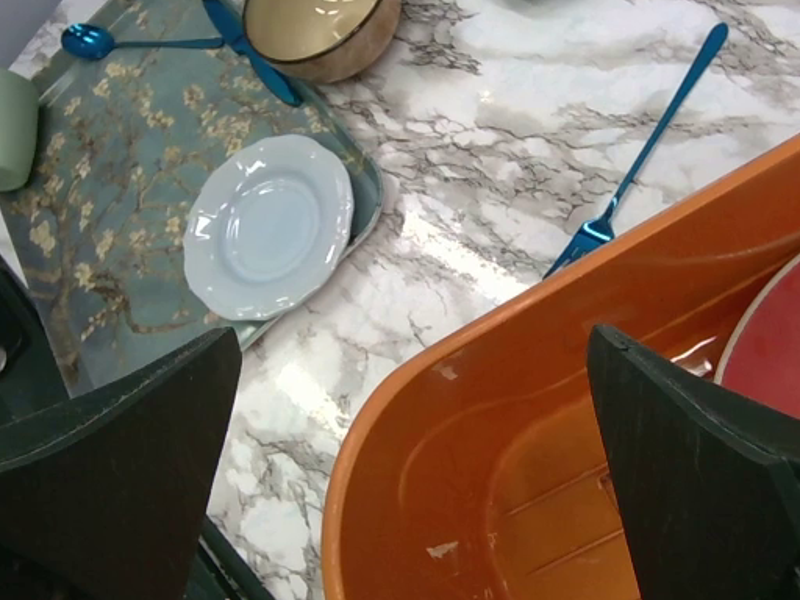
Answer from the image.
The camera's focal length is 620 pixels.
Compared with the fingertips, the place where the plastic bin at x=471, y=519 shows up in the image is lower.
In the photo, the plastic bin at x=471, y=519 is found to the right of the gripper.
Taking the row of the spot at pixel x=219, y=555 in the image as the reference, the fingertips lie above it.
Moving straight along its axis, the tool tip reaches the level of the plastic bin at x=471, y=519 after 0.019 m.
